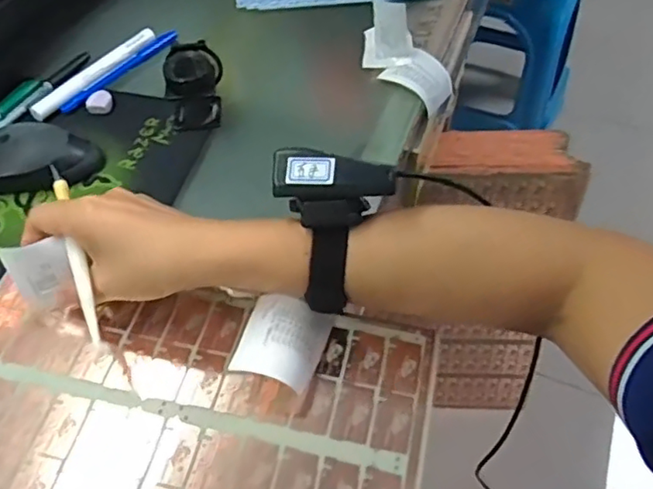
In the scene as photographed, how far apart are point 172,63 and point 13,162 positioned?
14.6 centimetres

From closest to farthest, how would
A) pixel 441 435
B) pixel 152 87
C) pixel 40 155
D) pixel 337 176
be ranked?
pixel 337 176
pixel 40 155
pixel 152 87
pixel 441 435

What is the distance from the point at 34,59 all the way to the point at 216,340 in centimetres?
36.9

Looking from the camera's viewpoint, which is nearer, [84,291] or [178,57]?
[84,291]

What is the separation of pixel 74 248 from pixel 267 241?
0.409 feet

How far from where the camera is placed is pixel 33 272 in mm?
388

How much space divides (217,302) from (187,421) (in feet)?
0.270

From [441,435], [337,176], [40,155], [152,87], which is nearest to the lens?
[337,176]

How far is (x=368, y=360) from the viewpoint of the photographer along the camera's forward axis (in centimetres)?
38.4

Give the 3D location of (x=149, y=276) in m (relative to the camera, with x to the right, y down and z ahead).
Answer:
(-0.103, 0.019, 0.348)

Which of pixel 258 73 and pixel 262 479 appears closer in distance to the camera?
pixel 262 479

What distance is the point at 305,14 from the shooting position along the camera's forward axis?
0.630 meters

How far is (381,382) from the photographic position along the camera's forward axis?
1.234 ft

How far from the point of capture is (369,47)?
575 mm

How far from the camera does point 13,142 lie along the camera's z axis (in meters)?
0.463

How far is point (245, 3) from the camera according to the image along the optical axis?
2.061ft

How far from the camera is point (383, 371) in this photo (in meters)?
0.380

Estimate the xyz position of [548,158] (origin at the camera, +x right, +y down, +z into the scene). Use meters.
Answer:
(0.306, -0.119, 0.825)

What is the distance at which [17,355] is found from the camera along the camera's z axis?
0.388 m

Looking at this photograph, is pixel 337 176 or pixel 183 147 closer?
pixel 337 176

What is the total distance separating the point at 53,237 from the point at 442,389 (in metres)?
0.903

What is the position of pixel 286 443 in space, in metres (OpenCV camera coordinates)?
(-0.024, 0.117, 0.352)

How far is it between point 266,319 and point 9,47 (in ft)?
1.287
